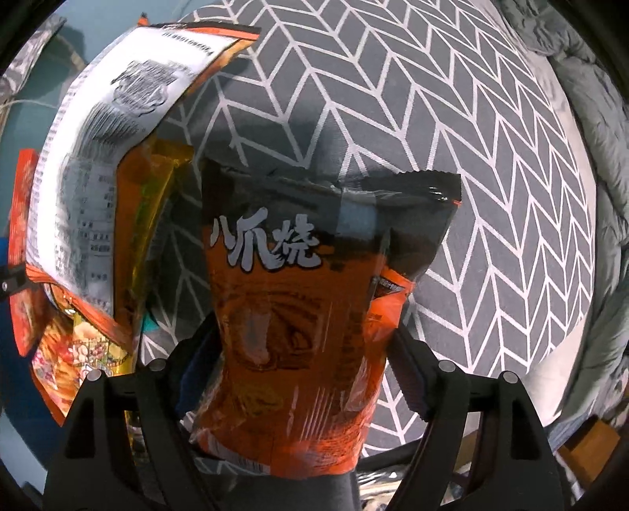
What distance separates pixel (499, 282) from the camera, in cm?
The depth is 10.4 cm.
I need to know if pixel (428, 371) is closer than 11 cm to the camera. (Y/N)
Y
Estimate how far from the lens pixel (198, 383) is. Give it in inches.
I'd estimate 2.9 in.
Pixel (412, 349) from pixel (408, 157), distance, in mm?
approx 86 mm
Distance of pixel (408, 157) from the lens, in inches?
The depth is 4.1 in.
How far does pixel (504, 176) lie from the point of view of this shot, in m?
Estimated at 0.098 m.
